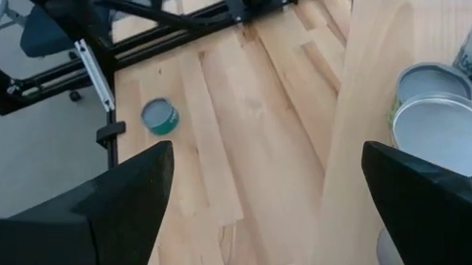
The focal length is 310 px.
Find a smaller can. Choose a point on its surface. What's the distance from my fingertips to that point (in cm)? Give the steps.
Where the fingertips would meet: at (274, 152), depth: about 10.9 cm
Smaller can: at (160, 117), depth: about 56.4 cm
Forward = object depth - fingertip depth = 56.4 - 10.9 = 45.5 cm
Right of the fingertips: about -16.2 cm
Down from the fingertips: about 1.4 cm
Straight-line distance = sqrt(forward^2 + right^2 + down^2) = sqrt(45.5^2 + (-16.2)^2 + 1.4^2) = 48.3 cm
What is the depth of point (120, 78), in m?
0.692
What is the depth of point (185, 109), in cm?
59.9
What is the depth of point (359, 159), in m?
0.321
